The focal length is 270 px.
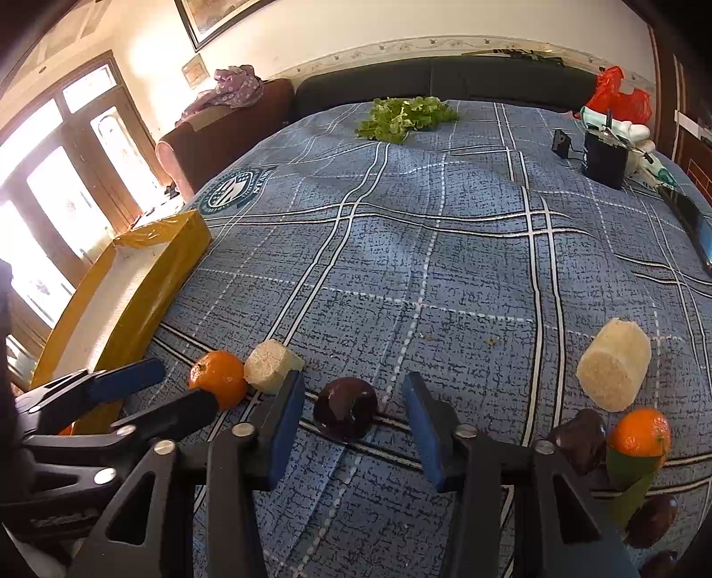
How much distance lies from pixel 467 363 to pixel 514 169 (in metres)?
0.212

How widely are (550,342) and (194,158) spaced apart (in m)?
1.445

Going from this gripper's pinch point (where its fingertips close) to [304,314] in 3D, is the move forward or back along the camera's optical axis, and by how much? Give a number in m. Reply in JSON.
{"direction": "forward", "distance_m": 0.040}

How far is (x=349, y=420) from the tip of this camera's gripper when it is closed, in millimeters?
25

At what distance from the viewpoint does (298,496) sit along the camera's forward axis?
4.01 inches

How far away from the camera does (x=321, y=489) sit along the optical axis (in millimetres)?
102

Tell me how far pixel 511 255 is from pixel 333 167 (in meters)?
0.231

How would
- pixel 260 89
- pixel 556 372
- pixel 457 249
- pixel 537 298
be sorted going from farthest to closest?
pixel 260 89 → pixel 457 249 → pixel 537 298 → pixel 556 372

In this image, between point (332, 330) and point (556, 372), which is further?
point (332, 330)

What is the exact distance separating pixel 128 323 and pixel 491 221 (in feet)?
0.973

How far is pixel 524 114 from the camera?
307 mm

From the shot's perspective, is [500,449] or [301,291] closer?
[500,449]

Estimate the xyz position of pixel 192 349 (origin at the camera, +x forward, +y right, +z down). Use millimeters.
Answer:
(177, -119, 32)

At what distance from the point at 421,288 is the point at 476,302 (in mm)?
34

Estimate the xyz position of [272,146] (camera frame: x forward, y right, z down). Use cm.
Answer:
(44.3, -15.2, -30.8)

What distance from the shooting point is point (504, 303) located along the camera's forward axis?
0.437ft

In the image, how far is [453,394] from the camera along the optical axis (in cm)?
11.6

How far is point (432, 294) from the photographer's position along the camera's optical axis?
15.2 cm

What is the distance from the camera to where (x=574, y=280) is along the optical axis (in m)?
0.124

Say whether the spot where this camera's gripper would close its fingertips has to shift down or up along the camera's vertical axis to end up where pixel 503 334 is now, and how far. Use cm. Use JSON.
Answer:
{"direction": "up", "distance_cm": 2.2}

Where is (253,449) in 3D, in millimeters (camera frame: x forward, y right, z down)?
(70, -29, 43)

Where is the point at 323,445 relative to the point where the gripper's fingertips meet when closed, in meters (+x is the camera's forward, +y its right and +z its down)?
(-0.013, -0.014, 0.029)

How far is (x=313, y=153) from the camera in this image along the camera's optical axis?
34.9cm

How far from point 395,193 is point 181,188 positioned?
1.374m

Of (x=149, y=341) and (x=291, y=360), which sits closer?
(x=291, y=360)

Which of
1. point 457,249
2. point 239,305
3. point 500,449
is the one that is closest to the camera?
point 500,449

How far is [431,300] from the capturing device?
0.495ft
